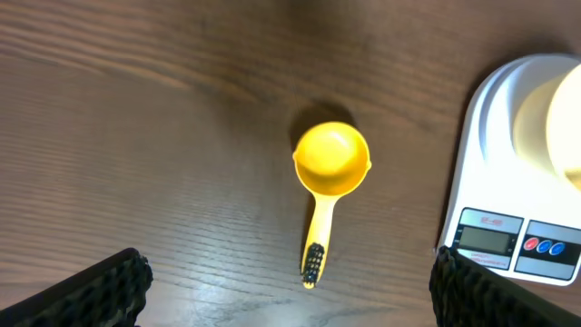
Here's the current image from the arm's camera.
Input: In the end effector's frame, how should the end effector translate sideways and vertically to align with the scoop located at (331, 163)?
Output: Right 3.7 centimetres, then down 5.0 centimetres.
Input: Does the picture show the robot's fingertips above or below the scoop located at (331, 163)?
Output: Below.
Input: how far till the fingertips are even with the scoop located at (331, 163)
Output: 17.9 centimetres.
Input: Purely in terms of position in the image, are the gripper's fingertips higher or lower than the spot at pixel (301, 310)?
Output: Higher.
